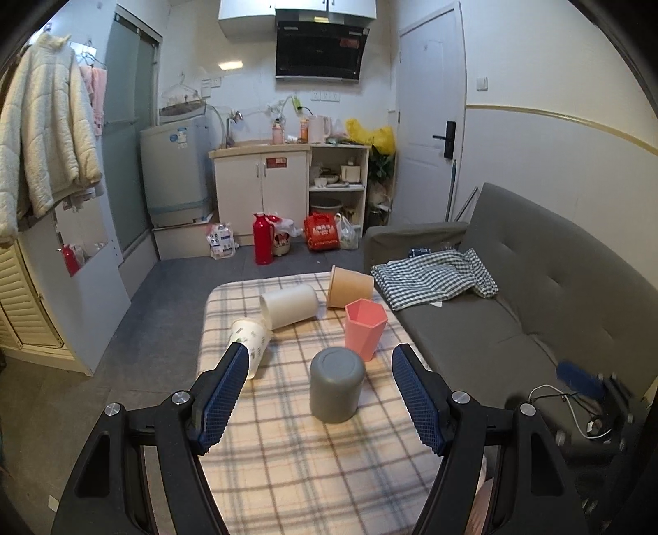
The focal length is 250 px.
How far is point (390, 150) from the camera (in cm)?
187.9
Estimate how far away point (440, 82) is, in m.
1.150
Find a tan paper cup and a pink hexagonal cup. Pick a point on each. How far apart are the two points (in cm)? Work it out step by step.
Tan paper cup: pixel (348, 287), depth ~ 49.9 cm
Pink hexagonal cup: pixel (366, 316), depth ~ 42.4 cm
Offset in the image plane ~ 5.4 cm
Depth offset = 49.9 - 42.4 = 7.5 cm
Straight-line distance = sqrt(offset in the image plane**2 + depth offset**2) = sqrt(5.4**2 + 7.5**2) = 9.2 cm
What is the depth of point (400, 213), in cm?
208.1
